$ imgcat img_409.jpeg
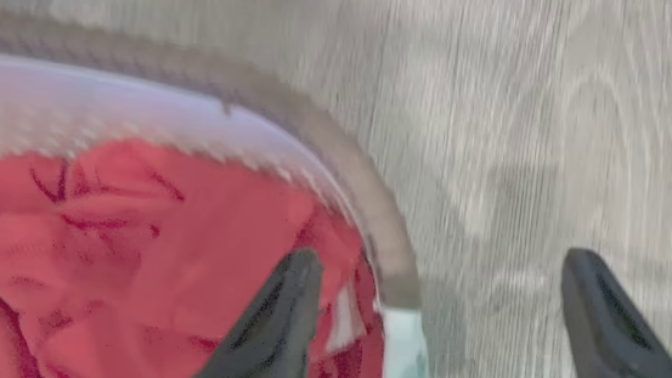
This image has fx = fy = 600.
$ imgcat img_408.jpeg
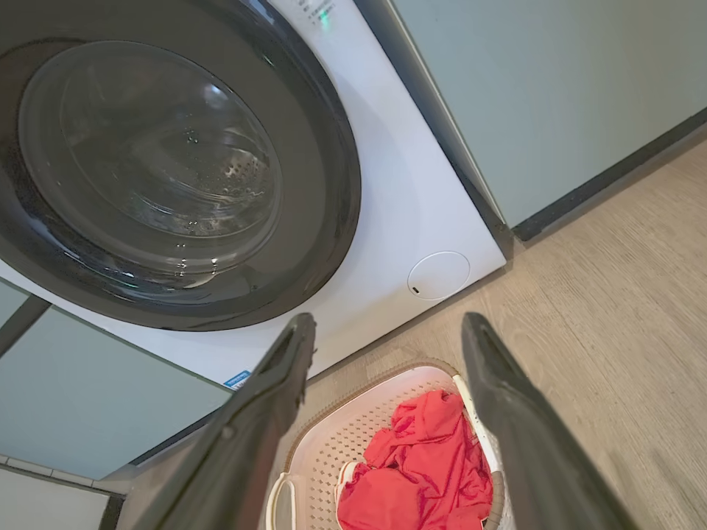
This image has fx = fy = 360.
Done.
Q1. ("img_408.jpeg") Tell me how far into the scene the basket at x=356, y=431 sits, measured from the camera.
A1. 543 mm.

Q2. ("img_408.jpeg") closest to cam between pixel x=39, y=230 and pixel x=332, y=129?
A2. Pixel x=332, y=129.

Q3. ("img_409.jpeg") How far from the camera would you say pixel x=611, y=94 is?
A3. 284 mm.

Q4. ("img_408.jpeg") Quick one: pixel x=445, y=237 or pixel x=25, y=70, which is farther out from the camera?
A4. Pixel x=445, y=237.

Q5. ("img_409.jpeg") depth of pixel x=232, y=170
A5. 204 mm.

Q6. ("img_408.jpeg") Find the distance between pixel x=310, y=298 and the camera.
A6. 620 mm.

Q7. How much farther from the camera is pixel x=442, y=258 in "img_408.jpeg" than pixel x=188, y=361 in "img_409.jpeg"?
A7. 379 mm.

